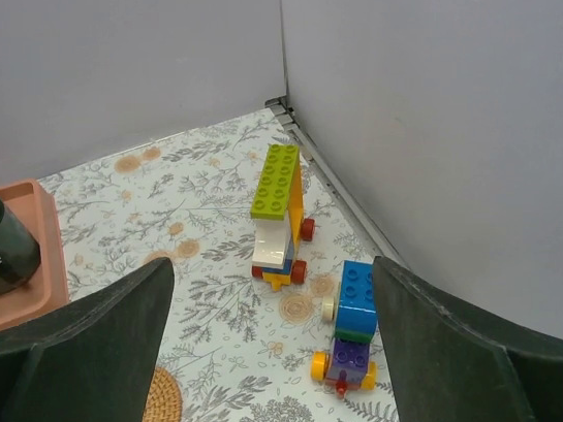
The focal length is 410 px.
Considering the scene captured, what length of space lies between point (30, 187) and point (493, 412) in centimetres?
63.4

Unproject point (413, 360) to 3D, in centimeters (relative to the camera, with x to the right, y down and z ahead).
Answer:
(3.5, 3.9, 10.6)

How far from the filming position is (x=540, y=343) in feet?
0.24

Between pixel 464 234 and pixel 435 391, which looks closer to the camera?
pixel 435 391

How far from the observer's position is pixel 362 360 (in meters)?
0.35

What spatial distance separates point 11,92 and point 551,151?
62.0 centimetres

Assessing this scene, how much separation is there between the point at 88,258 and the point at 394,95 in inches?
16.52

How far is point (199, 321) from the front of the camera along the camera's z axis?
1.486 feet

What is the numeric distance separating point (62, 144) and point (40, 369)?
25.16 inches

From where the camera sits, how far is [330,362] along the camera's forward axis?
362 mm

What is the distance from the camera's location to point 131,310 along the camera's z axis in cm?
10.7

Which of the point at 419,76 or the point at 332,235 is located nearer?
the point at 419,76

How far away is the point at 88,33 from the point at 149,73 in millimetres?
97

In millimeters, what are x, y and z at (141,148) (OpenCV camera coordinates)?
(-227, -102, 652)

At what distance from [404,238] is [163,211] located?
32.3 cm

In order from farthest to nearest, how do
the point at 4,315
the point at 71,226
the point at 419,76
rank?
the point at 71,226, the point at 4,315, the point at 419,76

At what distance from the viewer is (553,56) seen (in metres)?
0.26

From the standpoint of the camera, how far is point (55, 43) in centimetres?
52.0

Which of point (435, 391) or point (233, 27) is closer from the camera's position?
point (435, 391)

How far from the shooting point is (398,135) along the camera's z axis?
0.45m

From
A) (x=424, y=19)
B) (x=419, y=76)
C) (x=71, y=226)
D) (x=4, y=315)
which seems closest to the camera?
(x=424, y=19)

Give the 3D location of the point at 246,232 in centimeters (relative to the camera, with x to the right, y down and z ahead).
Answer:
(-4.6, 2.8, 53.1)

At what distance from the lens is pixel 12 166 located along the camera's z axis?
1.995 feet
